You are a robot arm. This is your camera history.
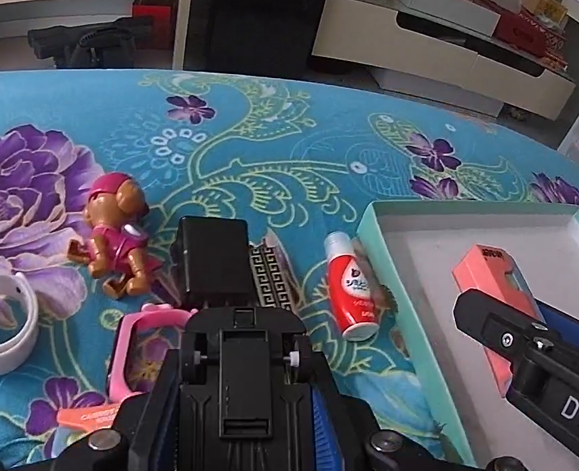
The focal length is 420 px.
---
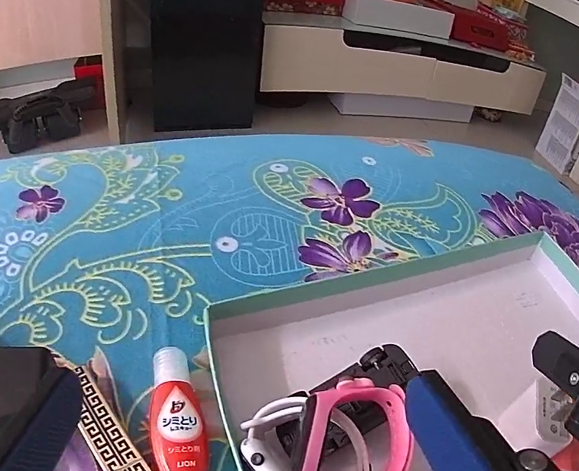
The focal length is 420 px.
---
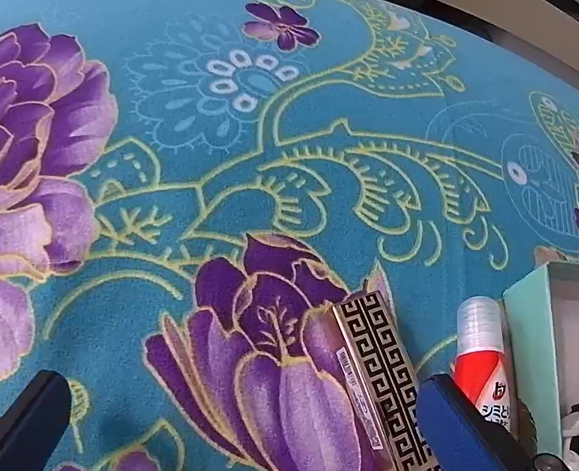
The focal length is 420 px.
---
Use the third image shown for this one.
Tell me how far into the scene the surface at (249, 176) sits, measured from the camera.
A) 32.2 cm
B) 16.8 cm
B)
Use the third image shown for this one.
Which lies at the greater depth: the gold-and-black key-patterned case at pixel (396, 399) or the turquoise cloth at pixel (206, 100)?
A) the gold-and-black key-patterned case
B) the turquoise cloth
B)
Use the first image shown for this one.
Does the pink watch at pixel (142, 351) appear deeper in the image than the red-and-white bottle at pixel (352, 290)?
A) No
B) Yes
A)
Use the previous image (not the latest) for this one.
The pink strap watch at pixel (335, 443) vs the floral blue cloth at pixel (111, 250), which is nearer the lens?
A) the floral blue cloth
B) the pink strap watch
B)
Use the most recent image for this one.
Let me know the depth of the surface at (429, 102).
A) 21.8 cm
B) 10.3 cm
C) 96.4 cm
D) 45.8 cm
A)
